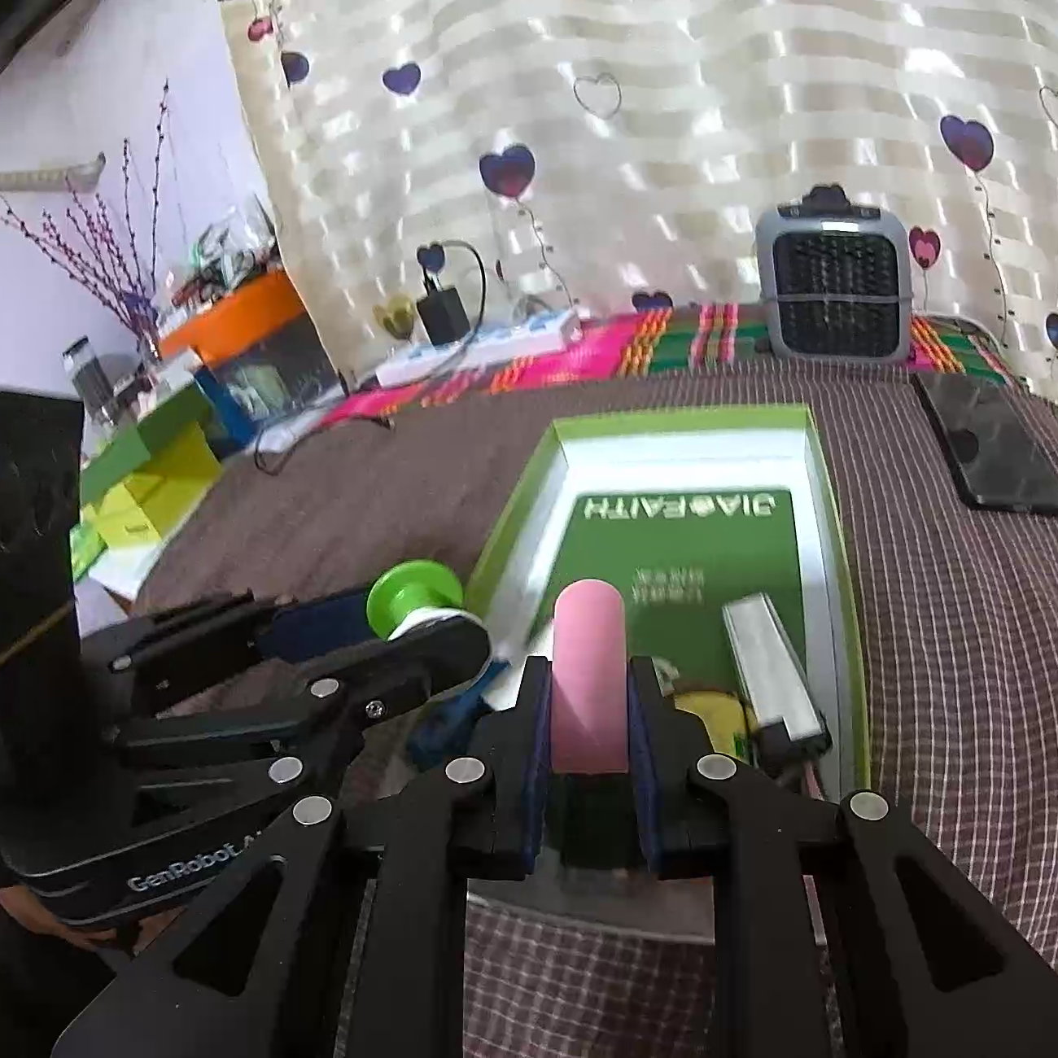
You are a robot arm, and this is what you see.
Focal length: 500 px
> In a nearest-first ordering of the silver bar and the grey fan by distance from the camera, would placing the grey fan second be correct or wrong?
Correct.
> Using a depth slice that isolates whichever of the silver bar and the grey fan is nearer, would the slice exclude the grey fan?
Yes.
> Suppose the pink cylinder at pixel 588,651 and the black phone swapped spots. In the image, which side of the black phone would the pink cylinder at pixel 588,651 then be on: left or right?
Right.
> If columns are counted from the image's right edge, is the silver bar's column number minus the black phone's negative or positive?
Positive.
> Printed on a clear overhead transparency and flipped over, which side of the pink cylinder at pixel 588,651 would the grey fan show up on, left or right?
Left.
> Is the strip of image to the left of the silver bar wider than the strip to its right?
Yes.
